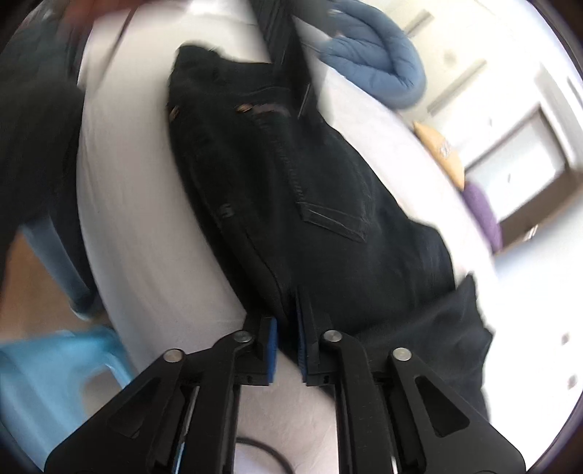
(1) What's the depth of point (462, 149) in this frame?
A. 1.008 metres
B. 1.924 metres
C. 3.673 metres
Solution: B. 1.924 metres
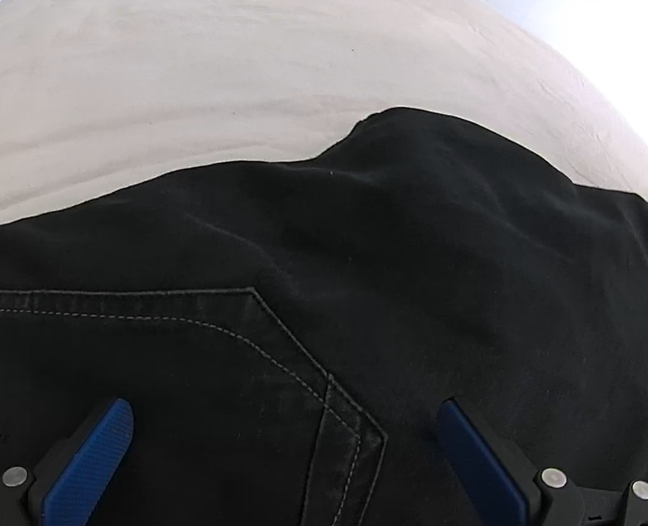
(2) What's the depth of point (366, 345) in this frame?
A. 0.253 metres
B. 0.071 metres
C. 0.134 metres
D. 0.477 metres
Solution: C. 0.134 metres
